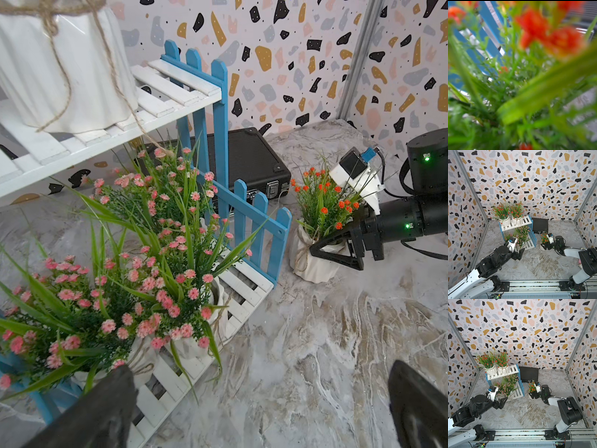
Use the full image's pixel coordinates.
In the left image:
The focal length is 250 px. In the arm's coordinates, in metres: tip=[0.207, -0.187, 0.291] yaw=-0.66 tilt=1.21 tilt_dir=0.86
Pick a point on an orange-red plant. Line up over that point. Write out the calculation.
Orange-red plant: pixel (322, 205)
Going straight down, the gripper lands at: (234, 443)
Error right in the picture ≈ 0.106 m
Error up in the picture ≈ 0.245 m
Picture right, in the arm's axes = (cos(yaw), sin(yaw)) = (cos(-0.66), sin(-0.66)) = (0.790, -0.613)
Picture up, in the arm's axes = (-sin(yaw), cos(yaw)) = (0.613, 0.790)
Move = error right · picture right + error up · picture up = 0.106 · (0.790, -0.613) + 0.245 · (0.613, 0.790) = (0.234, 0.129) m
New position = tip + move = (0.207, -0.187) + (0.234, 0.129) = (0.441, -0.058) m
Length of the move = √(0.234² + 0.129²) = 0.267 m
Lined up already (within 0.02 m)? 0.267 ≥ 0.02, so no
